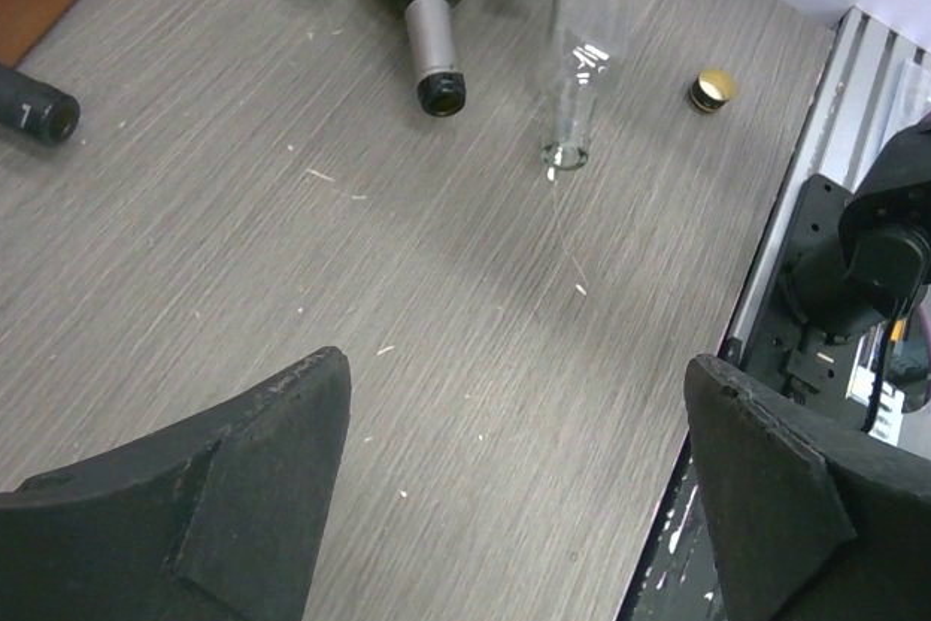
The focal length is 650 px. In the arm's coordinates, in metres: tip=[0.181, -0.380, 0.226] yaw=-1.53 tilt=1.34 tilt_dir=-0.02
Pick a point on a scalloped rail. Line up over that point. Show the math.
Scalloped rail: at (6, 8)
Where the gripper would land: (420, 496)
Gap right in the image ≈ -0.238 m
Gap up in the image ≈ 0.231 m
Image right, in the arm's axes = (cos(yaw), sin(yaw)) = (cos(-1.53), sin(-1.53)) = (0.041, -0.999)
Image up, in the arm's axes = (-sin(yaw), cos(yaw)) = (0.999, 0.041)
Move = gap right × image right + gap up × image up = -0.238 × (0.041, -0.999) + 0.231 × (0.999, 0.041) = (0.221, 0.247) m
Goal = tip + move = (0.181, -0.380) + (0.221, 0.247) = (0.402, -0.133) m
Length of the move = √(0.221² + 0.247²) = 0.331 m
Already lined up (within 0.02 m)? 0.331 ≥ 0.02, so no
